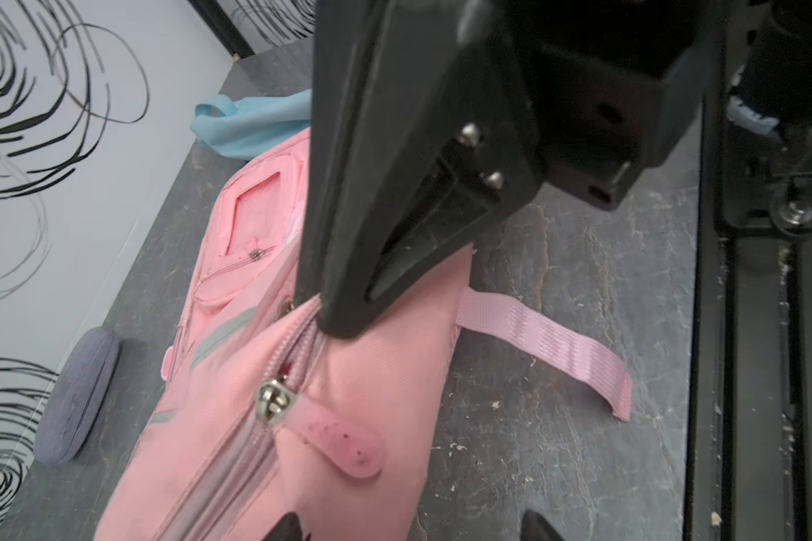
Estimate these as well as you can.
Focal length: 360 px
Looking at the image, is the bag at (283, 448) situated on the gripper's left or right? Left.
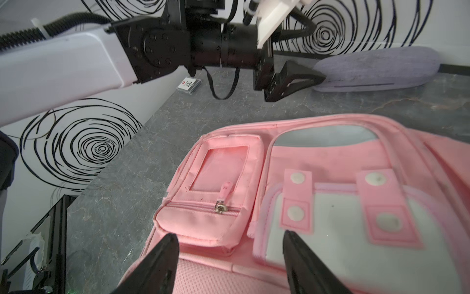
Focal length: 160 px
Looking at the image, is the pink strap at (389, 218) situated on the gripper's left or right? Right.
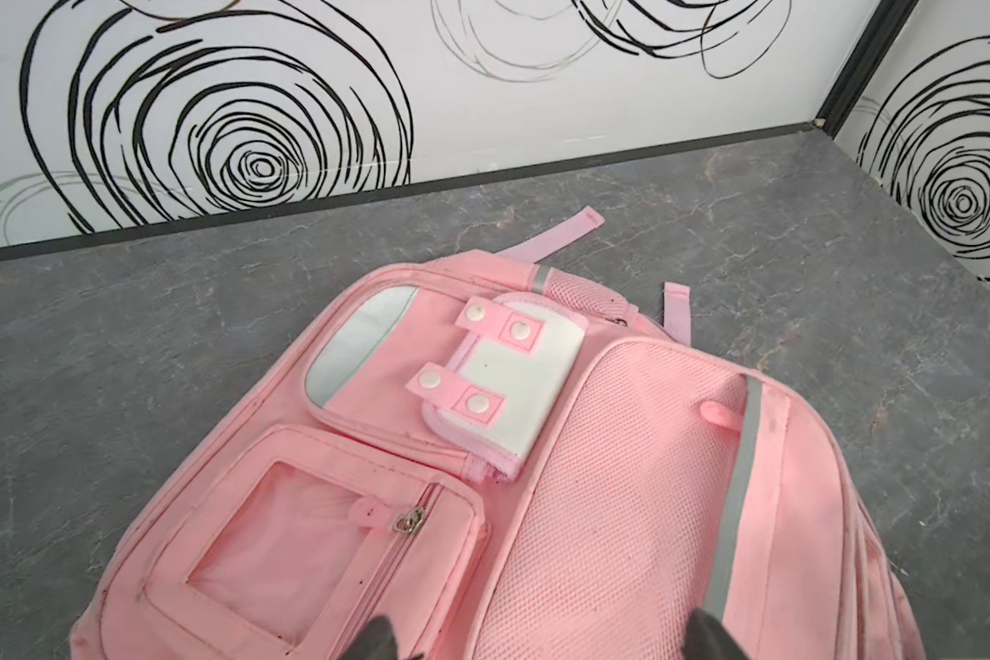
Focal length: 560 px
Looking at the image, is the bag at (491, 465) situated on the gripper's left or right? Left.
